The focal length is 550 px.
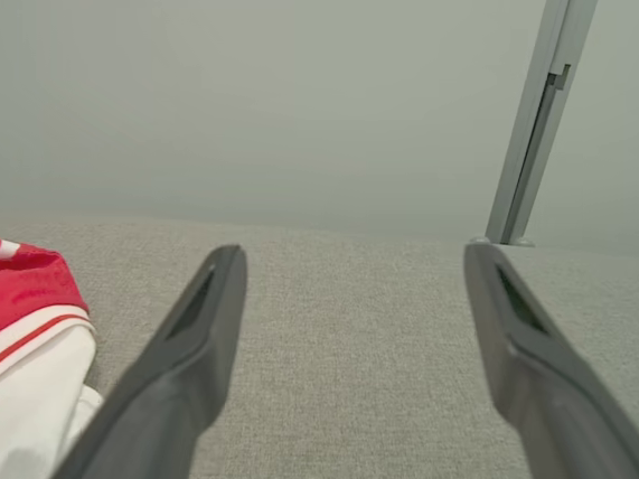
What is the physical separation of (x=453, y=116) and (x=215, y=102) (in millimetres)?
305

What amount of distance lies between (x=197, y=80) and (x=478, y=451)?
0.554 meters

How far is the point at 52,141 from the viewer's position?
0.698 metres

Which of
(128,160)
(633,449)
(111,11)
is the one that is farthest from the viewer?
(128,160)

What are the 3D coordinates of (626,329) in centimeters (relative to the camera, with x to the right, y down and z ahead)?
(21.3, 6.3, 36.6)

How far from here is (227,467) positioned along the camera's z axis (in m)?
0.243

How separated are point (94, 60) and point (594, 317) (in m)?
0.599

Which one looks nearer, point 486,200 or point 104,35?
point 104,35

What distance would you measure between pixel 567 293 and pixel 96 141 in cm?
57.3

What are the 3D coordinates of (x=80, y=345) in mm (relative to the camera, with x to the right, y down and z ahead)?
(-114, 50, 273)

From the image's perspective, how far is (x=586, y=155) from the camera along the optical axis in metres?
0.747

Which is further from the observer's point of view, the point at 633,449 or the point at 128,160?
the point at 128,160

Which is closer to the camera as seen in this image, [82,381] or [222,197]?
[82,381]

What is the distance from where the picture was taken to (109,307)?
341 mm

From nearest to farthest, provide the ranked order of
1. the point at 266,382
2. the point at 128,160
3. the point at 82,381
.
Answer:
the point at 82,381
the point at 266,382
the point at 128,160

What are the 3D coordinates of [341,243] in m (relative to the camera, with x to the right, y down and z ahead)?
(0.019, 0.003, 0.461)

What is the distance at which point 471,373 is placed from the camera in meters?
0.307

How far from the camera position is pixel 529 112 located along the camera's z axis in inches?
28.08

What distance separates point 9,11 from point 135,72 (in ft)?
0.476

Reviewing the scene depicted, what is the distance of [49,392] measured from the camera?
24.5 cm

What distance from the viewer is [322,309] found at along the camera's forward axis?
354mm

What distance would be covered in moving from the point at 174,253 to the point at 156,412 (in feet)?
1.163

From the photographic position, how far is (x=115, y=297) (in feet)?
1.159
